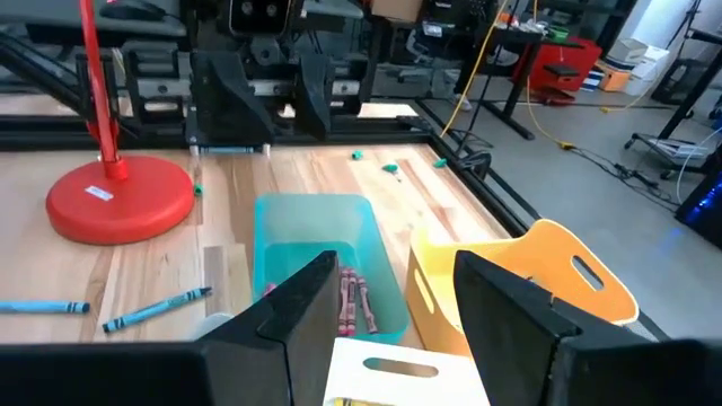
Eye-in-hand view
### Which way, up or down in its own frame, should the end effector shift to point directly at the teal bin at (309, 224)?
In gripper coordinates, pointing straight at the teal bin at (309, 224) requires the gripper to move down.

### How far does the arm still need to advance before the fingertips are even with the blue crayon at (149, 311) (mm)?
The blue crayon at (149, 311) is 181 mm ahead.

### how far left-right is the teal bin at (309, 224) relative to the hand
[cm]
I'd say 8.0 cm to the left.

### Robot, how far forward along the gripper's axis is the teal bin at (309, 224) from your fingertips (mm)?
Roughly 298 mm.

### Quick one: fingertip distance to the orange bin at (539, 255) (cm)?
38.5 cm in a straight line.

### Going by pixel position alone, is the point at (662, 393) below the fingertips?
Yes.

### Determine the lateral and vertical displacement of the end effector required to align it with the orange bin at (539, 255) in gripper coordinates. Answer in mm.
The in-plane displacement from the gripper axis to the orange bin at (539, 255) amounts to 194 mm to the right and 158 mm down.

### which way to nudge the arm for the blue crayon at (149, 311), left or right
Left.

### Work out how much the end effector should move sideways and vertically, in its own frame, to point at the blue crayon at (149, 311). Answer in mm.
Move 213 mm to the left and 156 mm down.

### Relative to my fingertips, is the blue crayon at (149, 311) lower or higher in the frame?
The blue crayon at (149, 311) is lower in the frame.

